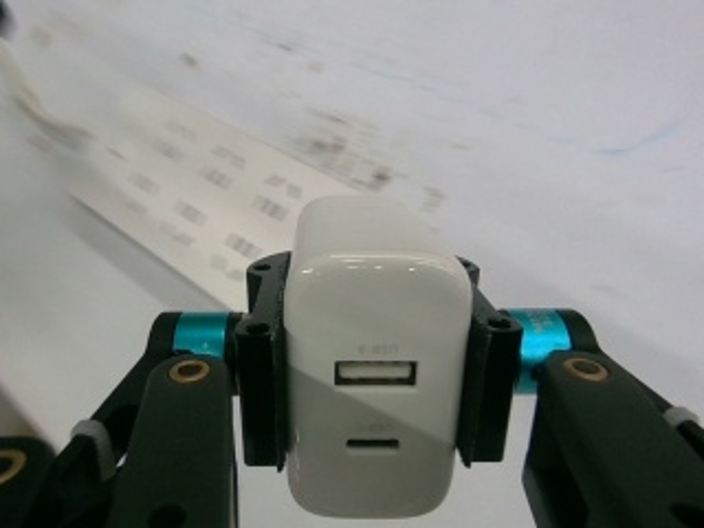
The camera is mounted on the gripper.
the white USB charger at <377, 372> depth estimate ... 0.08 m.
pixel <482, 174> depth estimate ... 0.26 m.
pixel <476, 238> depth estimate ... 0.26 m.
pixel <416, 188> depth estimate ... 0.27 m.
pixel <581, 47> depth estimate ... 0.28 m.
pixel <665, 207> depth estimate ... 0.24 m.
